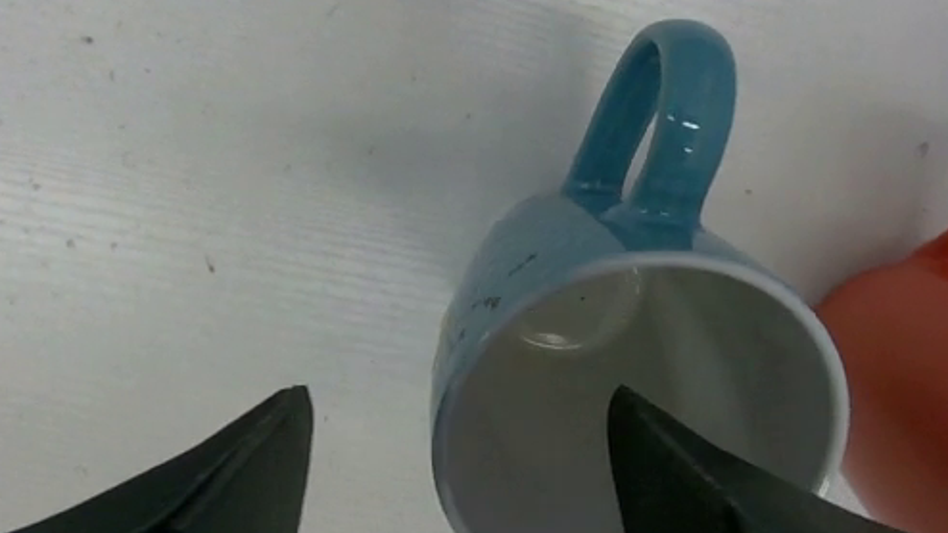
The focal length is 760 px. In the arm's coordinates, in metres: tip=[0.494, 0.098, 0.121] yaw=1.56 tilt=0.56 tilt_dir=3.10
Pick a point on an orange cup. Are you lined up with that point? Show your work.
Orange cup: at (947, 378)
Where the gripper would land: (450, 257)
Error right in the image ≈ 0.122 m
Error up in the image ≈ -0.014 m
Image right, in the arm's axes = (cos(yaw), sin(yaw)) = (cos(1.56), sin(1.56)) = (0.011, 1.000)
Image up, in the arm's axes = (-sin(yaw), cos(yaw)) = (-1.000, 0.011)
Move = error right × image right + error up × image up = 0.122 × (0.011, 1.000) + (-0.014) × (-1.000, 0.011) = (0.015, 0.122) m
New position = tip + move = (0.494, 0.098) + (0.015, 0.122) = (0.509, 0.220) m
Distance to move = √(0.015² + 0.122²) = 0.123 m
Lined up (within 0.02 m)? 0.123 ≥ 0.02, so no
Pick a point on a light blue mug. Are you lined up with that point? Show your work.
Light blue mug: at (547, 432)
Where the gripper would land: (450, 257)
Error right in the image ≈ 0.026 m
Error up in the image ≈ -0.035 m
Image right, in the arm's axes = (cos(yaw), sin(yaw)) = (cos(1.56), sin(1.56)) = (0.011, 1.000)
Image up, in the arm's axes = (-sin(yaw), cos(yaw)) = (-1.000, 0.011)
Move = error right × image right + error up × image up = 0.026 × (0.011, 1.000) + (-0.035) × (-1.000, 0.011) = (0.035, 0.026) m
New position = tip + move = (0.494, 0.098) + (0.035, 0.026) = (0.529, 0.124) m
Distance to move = √(0.035² + 0.026²) = 0.044 m
Lined up (within 0.02 m)? 0.044 ≥ 0.02, so no
